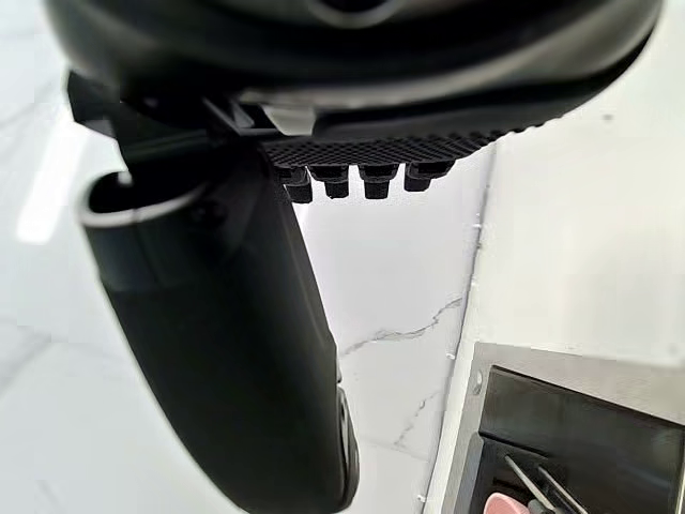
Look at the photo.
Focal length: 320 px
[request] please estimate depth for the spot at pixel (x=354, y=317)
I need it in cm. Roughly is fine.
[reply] about 51 centimetres
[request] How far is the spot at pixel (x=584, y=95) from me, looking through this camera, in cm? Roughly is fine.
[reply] about 6 centimetres
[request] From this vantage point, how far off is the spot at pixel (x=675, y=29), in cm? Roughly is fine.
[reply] about 18 centimetres
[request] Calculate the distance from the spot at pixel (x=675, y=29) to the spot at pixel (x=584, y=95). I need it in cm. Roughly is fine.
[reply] about 22 centimetres
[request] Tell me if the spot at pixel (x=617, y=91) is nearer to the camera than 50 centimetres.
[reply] yes
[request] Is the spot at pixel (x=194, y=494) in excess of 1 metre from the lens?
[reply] no
